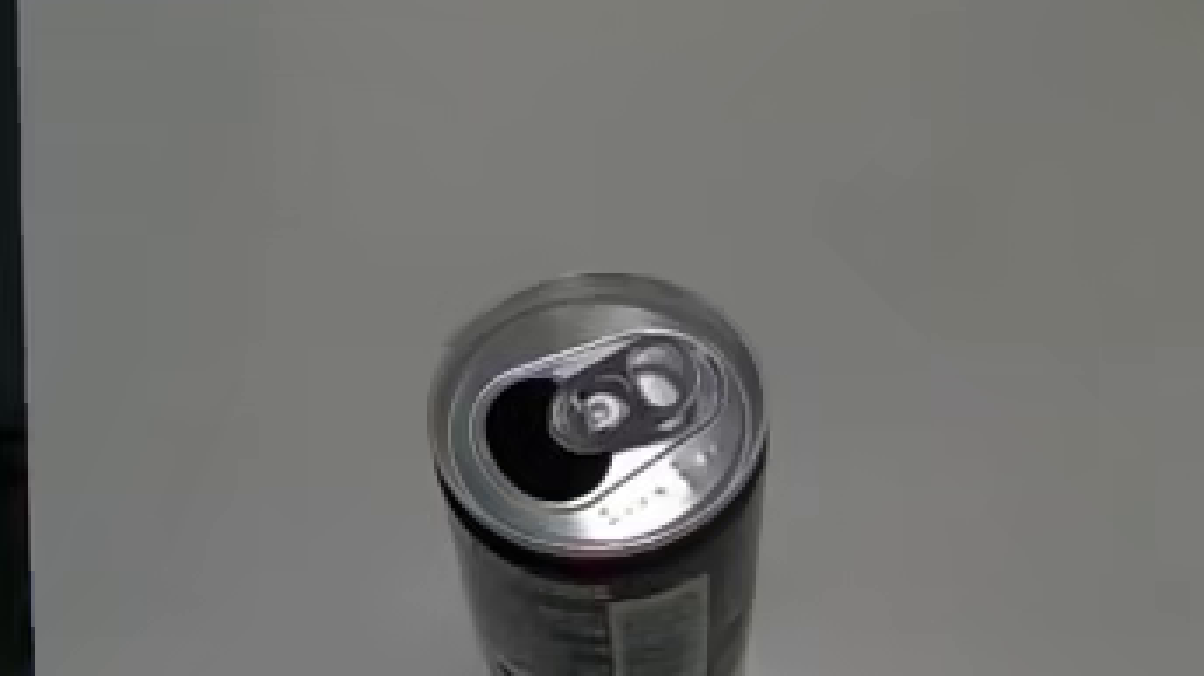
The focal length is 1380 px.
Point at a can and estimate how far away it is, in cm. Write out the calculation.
Position in the image: (600, 492)
Edges: (456, 532), (757, 532)
Apparent size = 757 - 456 = 301 px
True size ~ 4.6 cm
Distance from the camera = focal length * true size / apparent size = 1380 * 4.6 / 301 = 21.1 cm
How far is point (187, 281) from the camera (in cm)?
35.0
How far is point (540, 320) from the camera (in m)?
0.220
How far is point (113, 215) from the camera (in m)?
0.363
